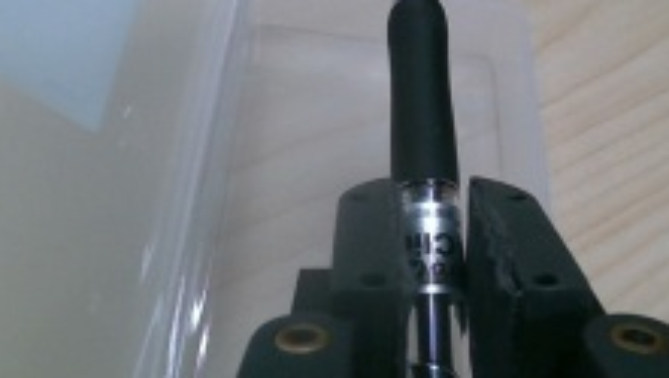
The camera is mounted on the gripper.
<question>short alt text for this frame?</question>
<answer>Gripper holding a pen-like object over clear plastic container</answer>
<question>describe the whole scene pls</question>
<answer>Two dark gripper jaws come in from the bottom of the frame with a slim black and silver pen-like item between them. Behind it is a clear plastic container, with a light wood-grain surface showing through it and to the right. The left side is a plain greyish area with a pale blue patch in the top corner.</answer>
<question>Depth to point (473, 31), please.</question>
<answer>Approximately 0.179 metres.</answer>
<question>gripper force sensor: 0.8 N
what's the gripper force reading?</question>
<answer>0.8 N</answer>
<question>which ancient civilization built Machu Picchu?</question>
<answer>The Inca built Machu Picchu in the 15th century.</answer>
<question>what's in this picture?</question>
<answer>A dark gripper holds a pen-like object with a black grip over a clear plastic container on a light wood-grain surface.</answer>
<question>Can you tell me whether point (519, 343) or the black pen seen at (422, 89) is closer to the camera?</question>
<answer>The nearer one is point (519, 343).</answer>
